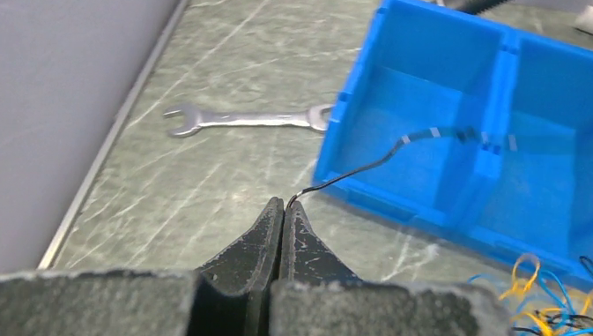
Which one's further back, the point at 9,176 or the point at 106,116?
The point at 106,116.
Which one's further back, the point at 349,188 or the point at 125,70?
The point at 125,70.
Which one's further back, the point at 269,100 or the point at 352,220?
The point at 269,100.
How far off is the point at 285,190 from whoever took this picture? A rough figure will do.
45 cm.
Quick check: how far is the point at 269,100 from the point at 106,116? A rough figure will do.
22 cm.
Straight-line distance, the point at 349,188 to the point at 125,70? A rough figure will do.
37 cm.
